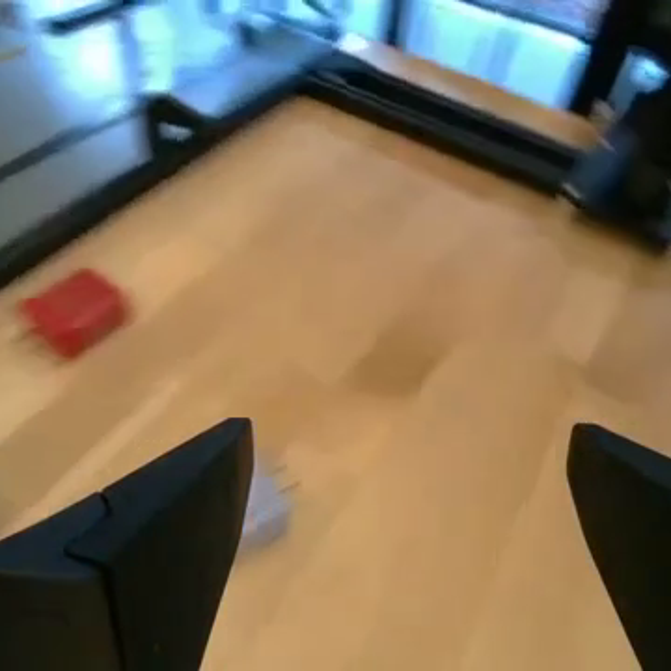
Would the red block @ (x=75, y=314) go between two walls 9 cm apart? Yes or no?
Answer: yes
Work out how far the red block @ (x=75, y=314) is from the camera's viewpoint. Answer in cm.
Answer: 39.0
